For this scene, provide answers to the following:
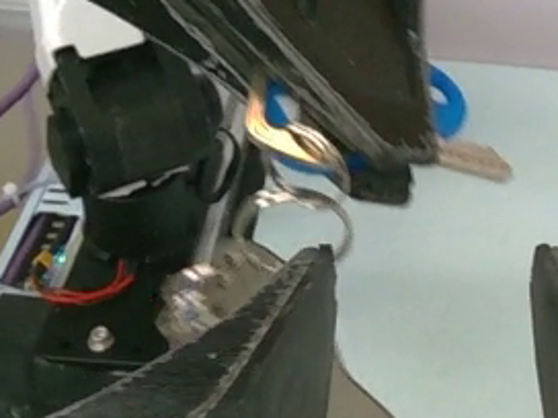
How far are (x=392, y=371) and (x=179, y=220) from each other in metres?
0.16

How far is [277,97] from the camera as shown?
6.45 inches

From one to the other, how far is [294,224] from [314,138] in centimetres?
44.1

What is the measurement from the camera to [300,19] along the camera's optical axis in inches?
6.48

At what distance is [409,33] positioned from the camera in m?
0.17

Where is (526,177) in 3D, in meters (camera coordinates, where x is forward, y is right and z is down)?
(0.629, 0.182, -0.023)

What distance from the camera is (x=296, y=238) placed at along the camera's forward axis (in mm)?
594

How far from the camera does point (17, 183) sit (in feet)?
2.09

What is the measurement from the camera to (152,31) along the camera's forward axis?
7.61 inches

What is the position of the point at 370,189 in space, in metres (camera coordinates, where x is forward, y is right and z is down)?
(0.163, 0.017, -0.004)

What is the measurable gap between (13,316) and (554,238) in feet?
1.13

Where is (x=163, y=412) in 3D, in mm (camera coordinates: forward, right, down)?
(83, -10, 18)

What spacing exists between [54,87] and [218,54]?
0.33 m

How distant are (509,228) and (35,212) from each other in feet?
1.03

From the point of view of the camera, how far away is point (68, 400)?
1.655ft

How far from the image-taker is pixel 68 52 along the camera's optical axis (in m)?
0.47

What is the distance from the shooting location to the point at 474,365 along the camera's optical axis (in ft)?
1.69
